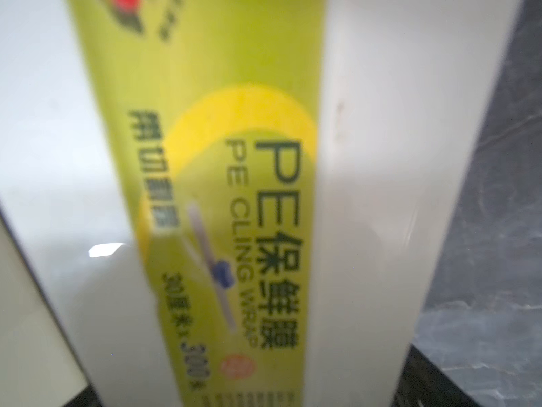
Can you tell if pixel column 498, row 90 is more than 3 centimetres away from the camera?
yes

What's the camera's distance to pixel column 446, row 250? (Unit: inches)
Maybe 3.4 inches.

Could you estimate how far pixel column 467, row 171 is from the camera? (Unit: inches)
About 3.0 inches.

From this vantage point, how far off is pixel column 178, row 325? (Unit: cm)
Depth: 5.2 centimetres.

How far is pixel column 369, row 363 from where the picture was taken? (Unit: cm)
5.9 centimetres from the camera.

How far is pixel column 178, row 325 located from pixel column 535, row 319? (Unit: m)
Looks like 0.147 metres.

